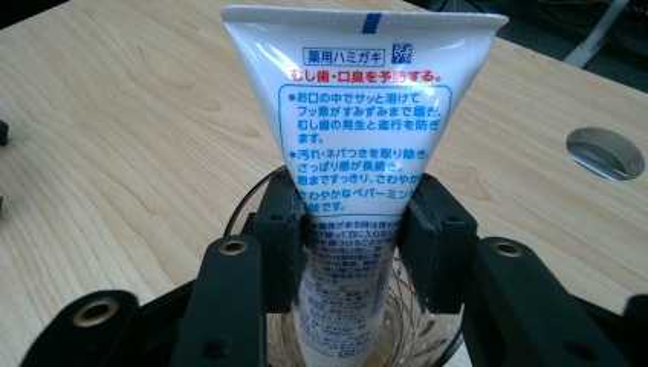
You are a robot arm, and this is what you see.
How far back from the lens is the spot at pixel (40, 124)?
Approximately 283 mm
Guess how far the spot at pixel (314, 259) is from the lens.
Approximately 92 mm
From the camera, how far is the spot at pixel (234, 132)?
Approximately 266 mm
From the camera, how far is the spot at pixel (179, 150)?
Approximately 259 mm
